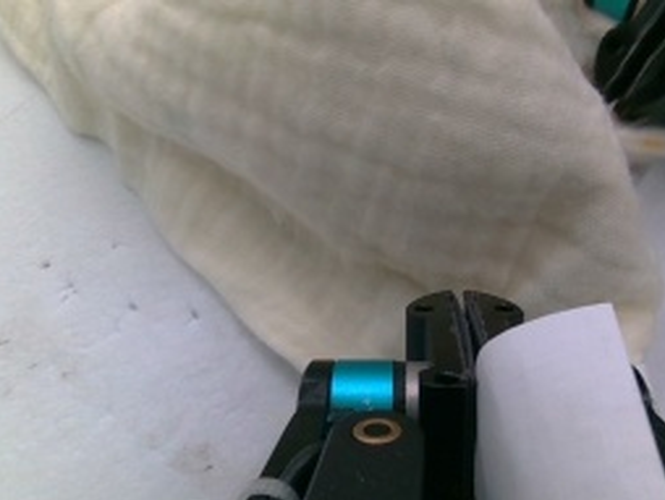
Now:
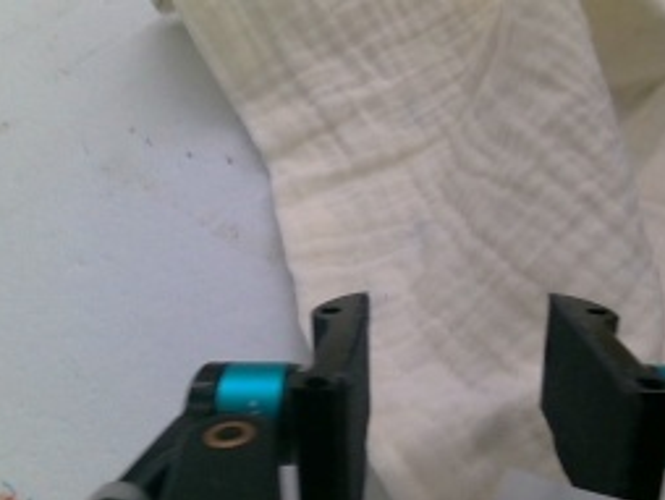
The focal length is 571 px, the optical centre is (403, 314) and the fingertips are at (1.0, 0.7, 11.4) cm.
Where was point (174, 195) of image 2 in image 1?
[107, 387]
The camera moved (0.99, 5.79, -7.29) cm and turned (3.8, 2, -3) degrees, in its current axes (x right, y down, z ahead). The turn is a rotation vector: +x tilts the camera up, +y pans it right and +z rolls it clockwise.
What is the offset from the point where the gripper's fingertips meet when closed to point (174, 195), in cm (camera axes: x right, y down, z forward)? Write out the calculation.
Same point in image 1: (107, 387)
Lens distortion: small
Corrected for the turn = (107, 387) rotated by (-3.8, -2, 3) degrees = (74, 411)
Shift in y = 411 - 195 = 216 px
Pixels from centre = 411 - 314 = 97 px
Depth = (focal length × move down - pixels from centre × move ahead) / shift = (571 × 5.79 - 97 × (-7.29)) / 216 = (3306.09 - (-707.13)) / 216 = 4013.22 / 216 = 18.6 cm
Right of the camera = (x - centre x) × depth / focal length = (174 - 403) × 18.6 / 571 = -7.5 cm
Down from the camera = (y - centre y) × depth / focal length = (195 - 314) × 18.6 / 571 = -3.9 cm
Offset = (right, down, depth) - fingertips = (-7.5, -3.9, 18.6) - (1.0, 0.7, 11.4) = (-8.5, -4.6, 7.2) cm
Between the fingers? no
